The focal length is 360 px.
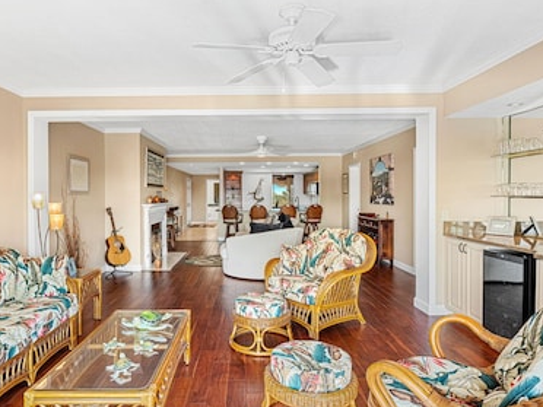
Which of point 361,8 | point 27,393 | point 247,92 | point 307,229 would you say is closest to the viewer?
point 27,393

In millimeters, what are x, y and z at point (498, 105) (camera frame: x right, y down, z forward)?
(2183, -958, 3683)

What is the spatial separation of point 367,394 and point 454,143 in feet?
9.43

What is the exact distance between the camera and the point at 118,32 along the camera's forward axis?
8.60 ft

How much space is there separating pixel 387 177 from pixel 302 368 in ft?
18.1

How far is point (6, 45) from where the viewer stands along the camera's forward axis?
2.81 m

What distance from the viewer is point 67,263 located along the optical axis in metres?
3.32

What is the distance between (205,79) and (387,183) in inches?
172

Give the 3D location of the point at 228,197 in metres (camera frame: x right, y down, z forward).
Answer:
(-1.61, -0.23, 12.86)

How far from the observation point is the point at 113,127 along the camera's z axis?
582 cm

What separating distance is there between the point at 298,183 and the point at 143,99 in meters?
9.42

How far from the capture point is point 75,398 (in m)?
1.61

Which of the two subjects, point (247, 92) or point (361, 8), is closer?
point (361, 8)

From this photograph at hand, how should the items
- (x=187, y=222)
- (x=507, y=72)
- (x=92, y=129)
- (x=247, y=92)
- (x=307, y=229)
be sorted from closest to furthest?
1. (x=507, y=72)
2. (x=247, y=92)
3. (x=92, y=129)
4. (x=307, y=229)
5. (x=187, y=222)

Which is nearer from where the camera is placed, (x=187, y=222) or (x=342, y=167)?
(x=342, y=167)

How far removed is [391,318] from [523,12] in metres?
2.91

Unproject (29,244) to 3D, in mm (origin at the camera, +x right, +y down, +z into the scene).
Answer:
(-2789, 465, 3945)

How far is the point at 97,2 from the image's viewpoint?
220cm

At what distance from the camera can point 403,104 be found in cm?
414

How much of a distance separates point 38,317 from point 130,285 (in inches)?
108

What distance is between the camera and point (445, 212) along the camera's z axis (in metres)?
4.13

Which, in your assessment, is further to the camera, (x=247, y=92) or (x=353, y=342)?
(x=247, y=92)

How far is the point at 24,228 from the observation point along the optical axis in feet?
12.8
